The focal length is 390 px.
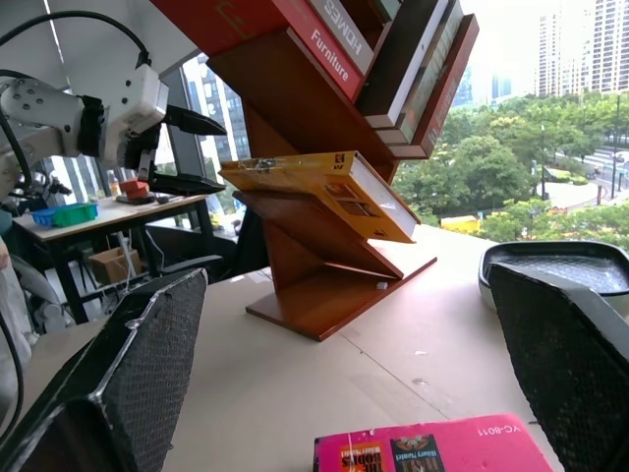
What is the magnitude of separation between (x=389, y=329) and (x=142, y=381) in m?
0.44

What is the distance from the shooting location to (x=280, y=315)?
54.2 centimetres

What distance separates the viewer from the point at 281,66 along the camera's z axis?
15.91 inches

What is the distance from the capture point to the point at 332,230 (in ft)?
1.71

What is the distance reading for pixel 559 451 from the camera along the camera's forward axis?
73 millimetres

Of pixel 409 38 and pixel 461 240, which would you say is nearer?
pixel 409 38

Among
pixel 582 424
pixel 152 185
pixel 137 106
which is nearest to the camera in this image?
pixel 582 424

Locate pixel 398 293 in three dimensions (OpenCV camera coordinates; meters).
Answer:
(0.130, 0.084, 0.566)

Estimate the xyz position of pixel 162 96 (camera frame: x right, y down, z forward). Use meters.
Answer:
(-0.129, -0.122, 0.339)

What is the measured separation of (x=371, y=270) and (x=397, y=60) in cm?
31.9

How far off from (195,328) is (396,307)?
0.46 meters

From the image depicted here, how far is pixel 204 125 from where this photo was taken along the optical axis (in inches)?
17.09

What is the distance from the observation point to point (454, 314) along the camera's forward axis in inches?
19.22

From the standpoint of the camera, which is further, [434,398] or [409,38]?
[409,38]

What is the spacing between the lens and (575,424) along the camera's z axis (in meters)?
0.07

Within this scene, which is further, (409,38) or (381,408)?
(409,38)

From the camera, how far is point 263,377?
428mm

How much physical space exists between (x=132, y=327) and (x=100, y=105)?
35.7cm

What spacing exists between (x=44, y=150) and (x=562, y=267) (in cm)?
62.7

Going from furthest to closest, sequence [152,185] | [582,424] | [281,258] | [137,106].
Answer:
[281,258] → [152,185] → [137,106] → [582,424]

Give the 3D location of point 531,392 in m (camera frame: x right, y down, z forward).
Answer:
(0.048, 0.034, 0.082)

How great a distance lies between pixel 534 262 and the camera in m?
0.56
